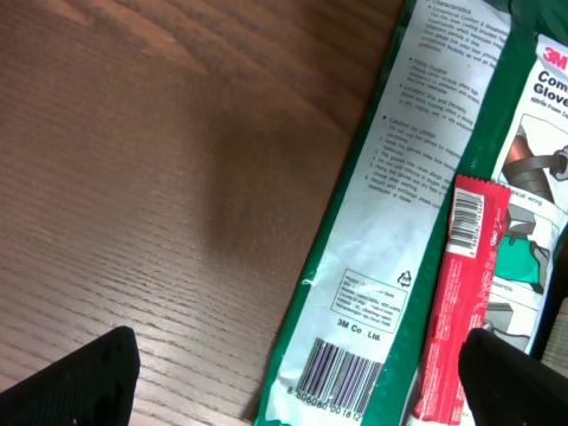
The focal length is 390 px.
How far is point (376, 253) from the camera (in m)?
0.193
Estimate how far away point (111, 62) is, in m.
0.187
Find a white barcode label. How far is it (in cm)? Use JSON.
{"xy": [468, 201], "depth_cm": 19.5}
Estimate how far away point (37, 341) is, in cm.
18.4
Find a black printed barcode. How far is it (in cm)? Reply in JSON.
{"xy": [339, 378], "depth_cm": 19.1}
